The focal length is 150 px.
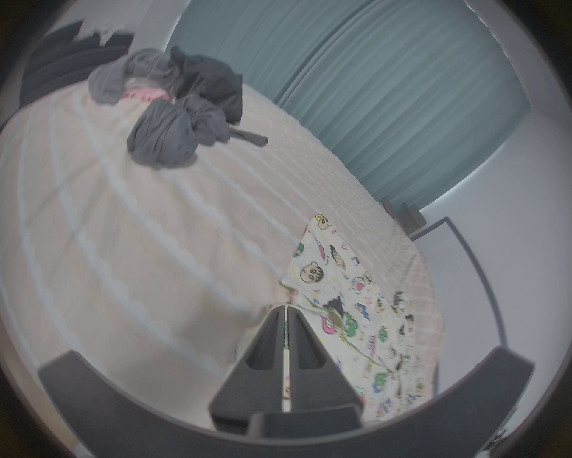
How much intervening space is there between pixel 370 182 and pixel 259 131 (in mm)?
1285

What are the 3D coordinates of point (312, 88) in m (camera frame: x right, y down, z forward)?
(0.225, -1.147, 0.979)

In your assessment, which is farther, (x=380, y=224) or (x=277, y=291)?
(x=380, y=224)

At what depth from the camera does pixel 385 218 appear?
0.98m

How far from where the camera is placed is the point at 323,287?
25.9cm

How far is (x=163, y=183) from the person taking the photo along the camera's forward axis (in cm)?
18.4

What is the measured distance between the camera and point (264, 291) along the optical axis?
0.654 ft

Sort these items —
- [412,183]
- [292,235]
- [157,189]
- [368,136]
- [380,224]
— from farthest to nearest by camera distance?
[412,183]
[368,136]
[380,224]
[292,235]
[157,189]

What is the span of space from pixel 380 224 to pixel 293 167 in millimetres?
652

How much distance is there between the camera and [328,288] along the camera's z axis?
0.26 meters

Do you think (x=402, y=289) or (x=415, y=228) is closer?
(x=402, y=289)

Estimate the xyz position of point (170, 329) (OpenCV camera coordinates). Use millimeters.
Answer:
(-113, 99, 114)

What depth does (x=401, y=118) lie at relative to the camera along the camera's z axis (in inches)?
35.99

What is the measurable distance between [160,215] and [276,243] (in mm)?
177

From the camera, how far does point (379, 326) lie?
0.31 metres

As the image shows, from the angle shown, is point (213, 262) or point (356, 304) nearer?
point (213, 262)

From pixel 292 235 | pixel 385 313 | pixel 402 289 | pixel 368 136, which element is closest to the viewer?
pixel 292 235

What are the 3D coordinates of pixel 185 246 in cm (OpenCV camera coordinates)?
(-12.1, 2.1, 16.7)

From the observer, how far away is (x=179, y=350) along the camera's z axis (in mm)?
107

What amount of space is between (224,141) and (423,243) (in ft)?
5.25

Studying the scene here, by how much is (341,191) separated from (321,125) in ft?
2.93

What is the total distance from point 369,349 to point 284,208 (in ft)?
1.18

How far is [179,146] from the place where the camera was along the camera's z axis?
0.592ft
